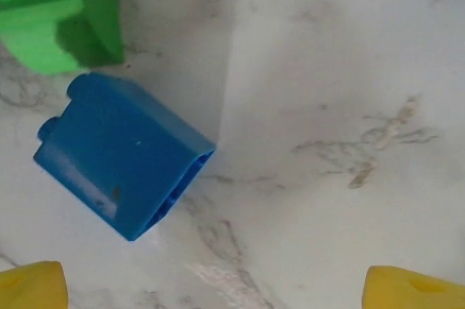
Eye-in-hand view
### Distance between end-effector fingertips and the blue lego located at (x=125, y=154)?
Something like 4.3 cm.

